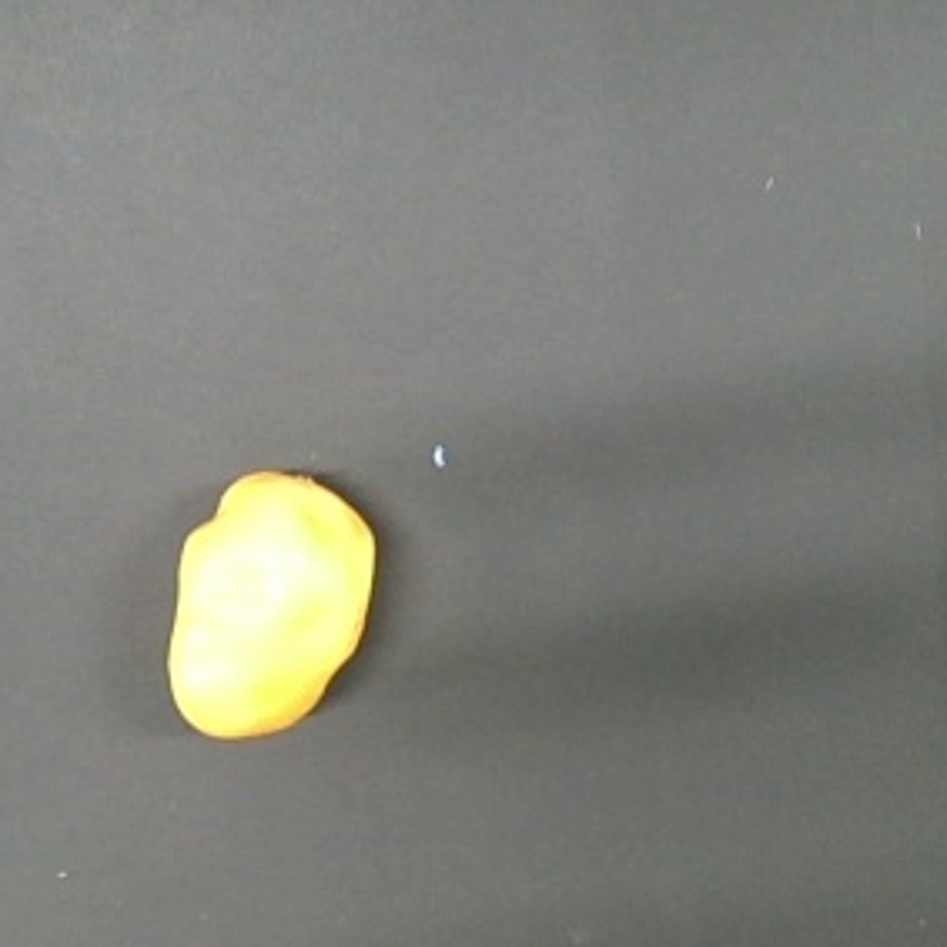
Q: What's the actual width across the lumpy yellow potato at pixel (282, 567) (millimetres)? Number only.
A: 61
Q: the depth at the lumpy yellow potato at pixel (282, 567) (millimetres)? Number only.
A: 425
